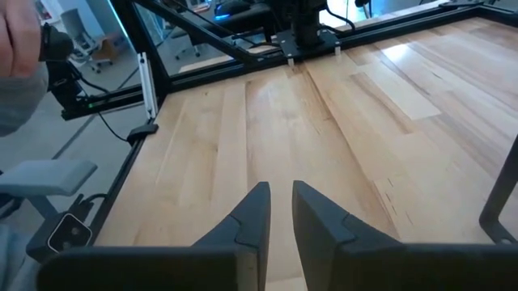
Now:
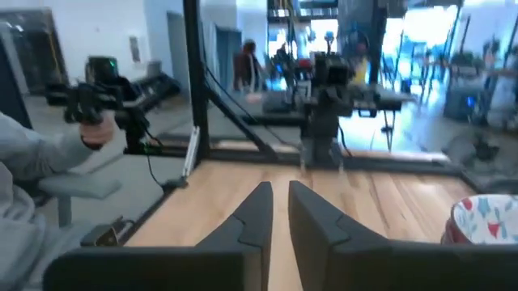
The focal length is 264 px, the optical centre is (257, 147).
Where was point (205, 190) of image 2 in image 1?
[182, 127]
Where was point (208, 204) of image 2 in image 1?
[193, 141]
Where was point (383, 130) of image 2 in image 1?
[358, 2]
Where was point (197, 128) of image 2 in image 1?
[143, 54]
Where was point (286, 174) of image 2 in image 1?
[273, 76]
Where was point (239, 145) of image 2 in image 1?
[207, 62]
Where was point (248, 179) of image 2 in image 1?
[231, 96]
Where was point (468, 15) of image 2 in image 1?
out of view
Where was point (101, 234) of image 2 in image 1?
[55, 228]
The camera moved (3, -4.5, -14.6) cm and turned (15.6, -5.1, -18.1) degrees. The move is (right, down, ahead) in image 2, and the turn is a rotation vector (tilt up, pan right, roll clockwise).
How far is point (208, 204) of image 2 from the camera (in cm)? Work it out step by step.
Match in image 1: (193, 141)
Lens distortion: small
With the camera's turn undone = (193, 141) rotated by (-15.6, 5.1, 18.1) degrees = (210, 196)
Shift in y = 196 - 204 = -8 px, too small to triangulate
Depth ~ 59.0 cm
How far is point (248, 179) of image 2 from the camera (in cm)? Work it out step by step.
Match in image 1: (231, 96)
Lens distortion: small
With the camera's turn undone = (231, 96) rotated by (-15.6, 5.1, 18.1) degrees = (260, 166)
Shift in y = 166 - 179 = -13 px
Pixels from centre = 166 - 147 = 19 px
Depth = (focal length * move down - pixels from centre * move ahead) / shift = (264 * (-4.5) - 19 * (-14.6)) / (-13) = (-1188 - (-277.4)) / (-13) = -910.6 / (-13) = 70.0 cm
